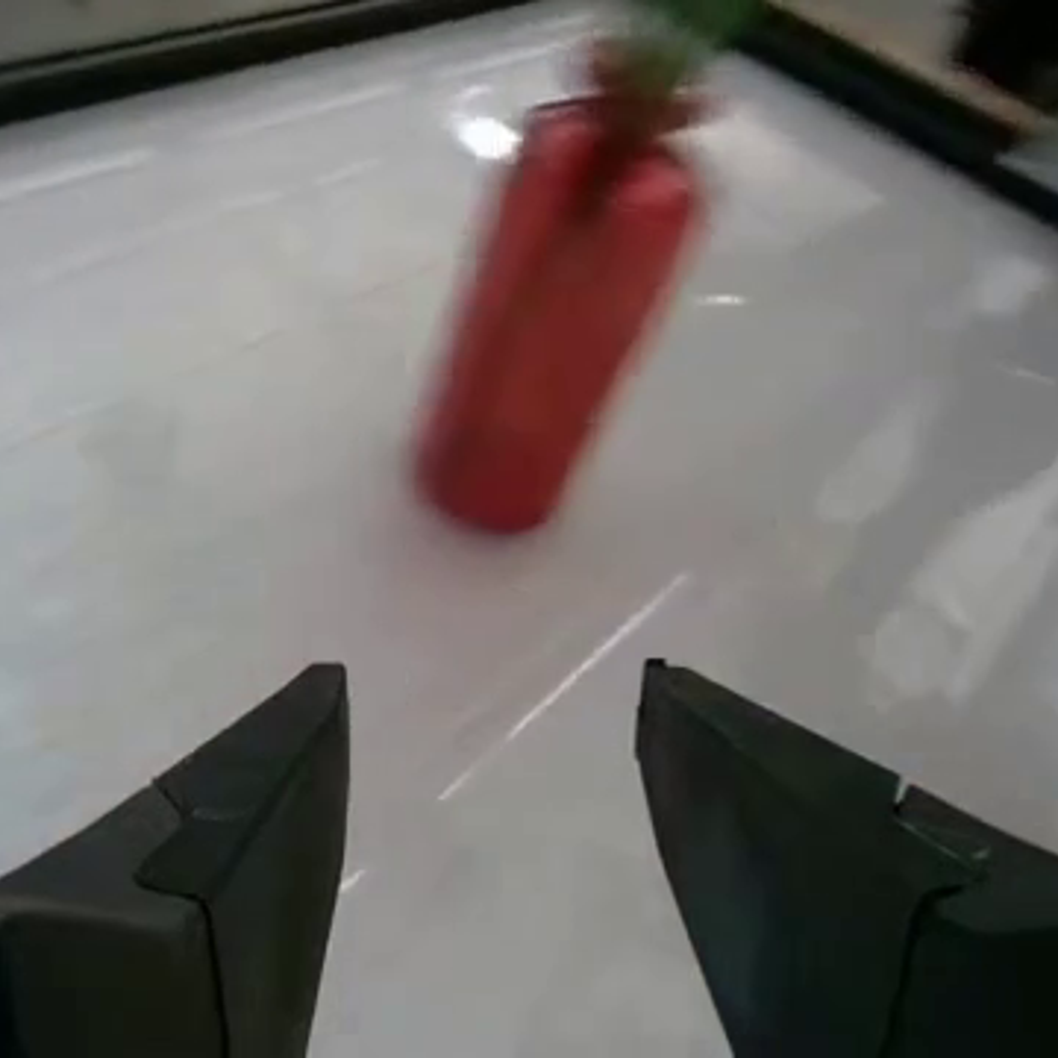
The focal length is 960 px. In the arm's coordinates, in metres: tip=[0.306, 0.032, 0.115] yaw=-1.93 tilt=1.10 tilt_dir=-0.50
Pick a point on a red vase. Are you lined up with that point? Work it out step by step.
Red vase: pixel (559, 310)
Where the gripper would land if lowered vertically: (303, 1027)
Gap right in the picture ≈ 0.038 m
Gap up in the picture ≈ 0.146 m
Picture right, in the arm's axes = (cos(yaw), sin(yaw)) = (cos(-1.93), sin(-1.93)) = (-0.352, -0.936)
Picture up, in the arm's axes = (-sin(yaw), cos(yaw)) = (0.936, -0.352)
Move = gap right × picture right + gap up × picture up = 0.038 × (-0.352, -0.936) + 0.146 × (0.936, -0.352) = (0.123, -0.087) m
Target = tip + move = (0.306, 0.032) + (0.123, -0.087) = (0.429, -0.055) m
Length of the move = √(0.123² + (-0.087)²) = 0.151 m
Lined up (within 0.02 m)? 0.151 ≥ 0.02, so no
